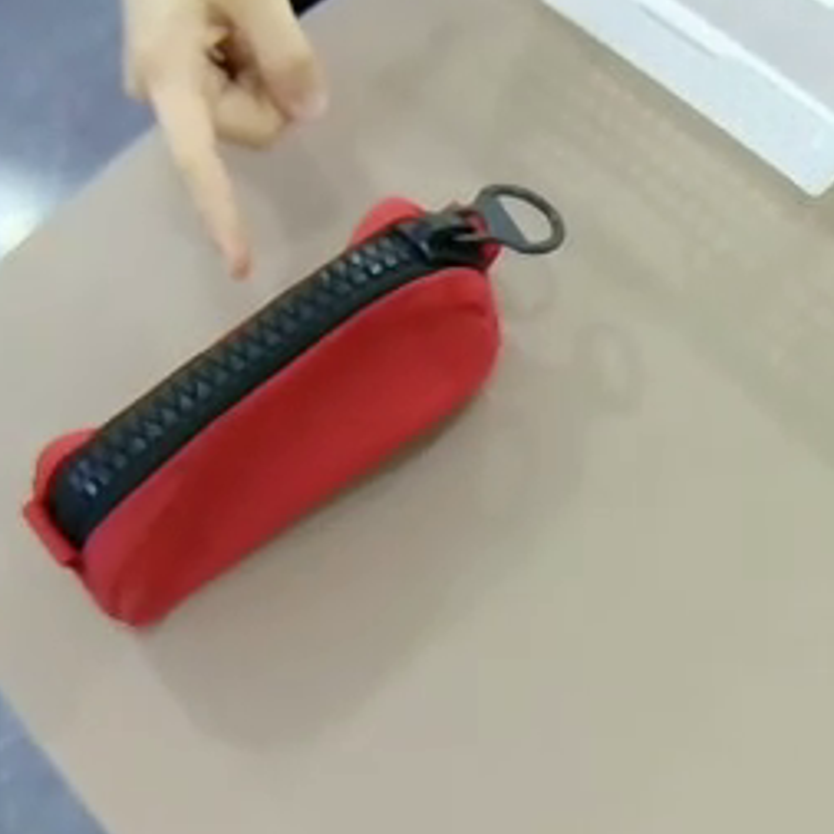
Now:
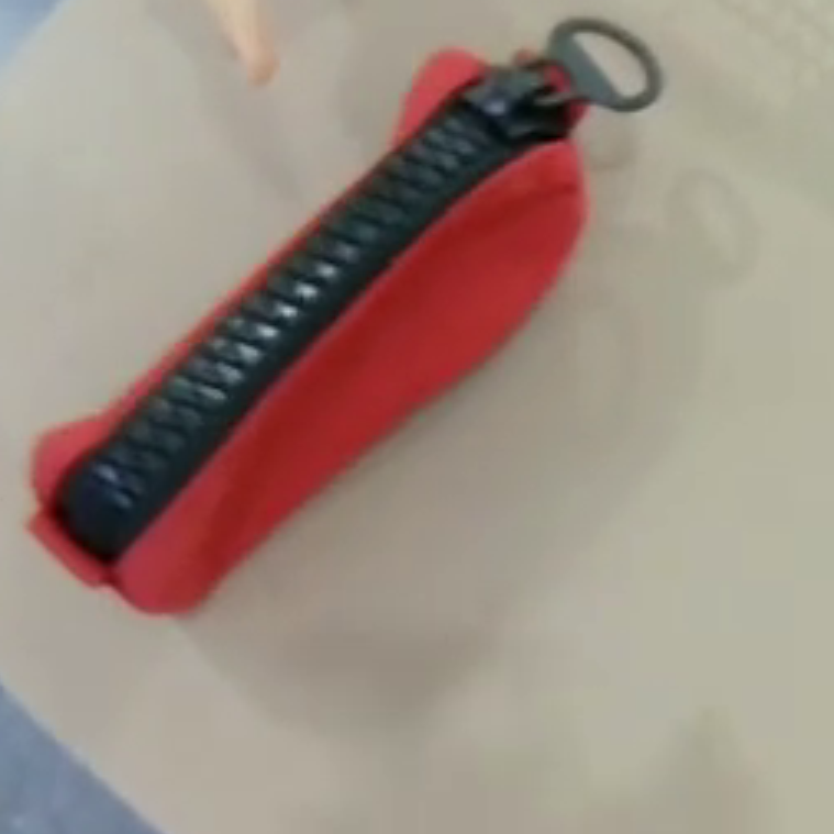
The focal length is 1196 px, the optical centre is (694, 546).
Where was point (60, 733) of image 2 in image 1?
[26, 717]
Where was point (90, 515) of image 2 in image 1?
[68, 504]
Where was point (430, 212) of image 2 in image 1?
[358, 302]
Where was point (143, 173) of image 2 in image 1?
[167, 292]
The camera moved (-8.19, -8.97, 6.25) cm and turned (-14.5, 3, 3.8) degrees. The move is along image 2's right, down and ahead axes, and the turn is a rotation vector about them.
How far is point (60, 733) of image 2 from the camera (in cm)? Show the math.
Same point in image 1: (26, 717)
Lens distortion: too large to triangulate
Estimated depth ≈ 39.0 cm
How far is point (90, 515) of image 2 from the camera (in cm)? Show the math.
Same point in image 1: (68, 504)
Lens distortion: too large to triangulate
Estimated depth ≈ 31.1 cm
